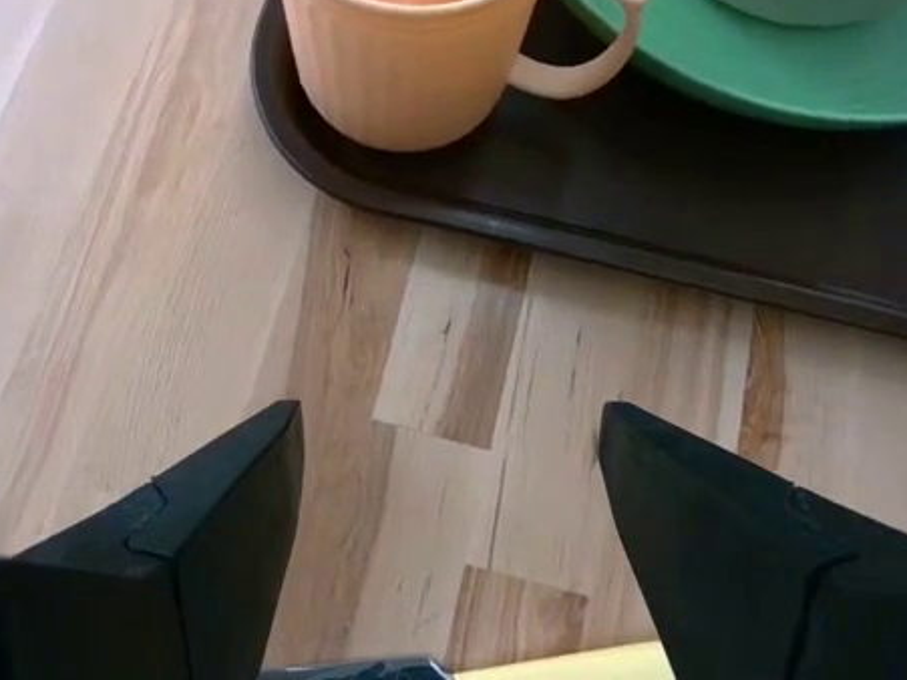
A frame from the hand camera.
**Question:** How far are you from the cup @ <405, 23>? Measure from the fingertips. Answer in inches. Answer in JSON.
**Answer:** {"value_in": 4.9}

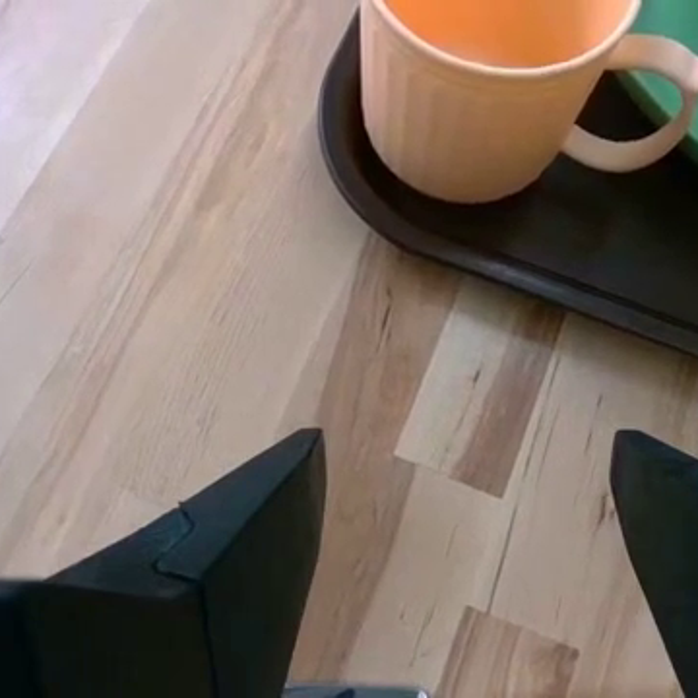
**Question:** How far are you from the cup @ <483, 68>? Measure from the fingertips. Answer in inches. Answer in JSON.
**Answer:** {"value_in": 4.7}

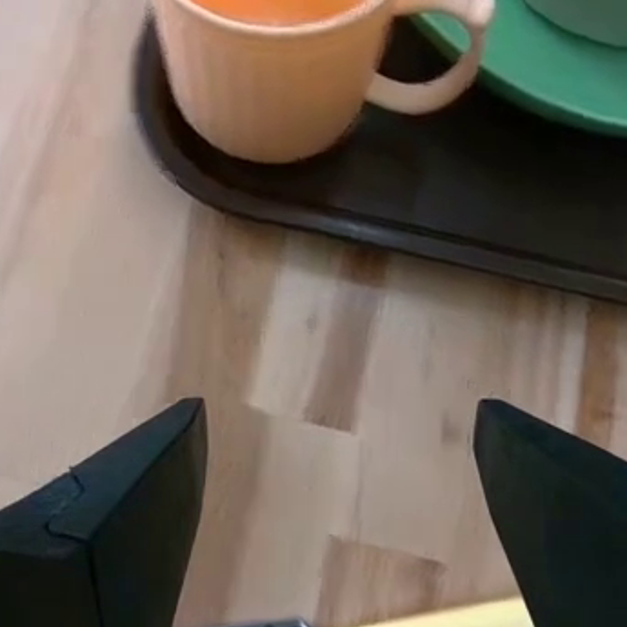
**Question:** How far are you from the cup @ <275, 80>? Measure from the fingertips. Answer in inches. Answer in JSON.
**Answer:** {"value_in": 5.2}

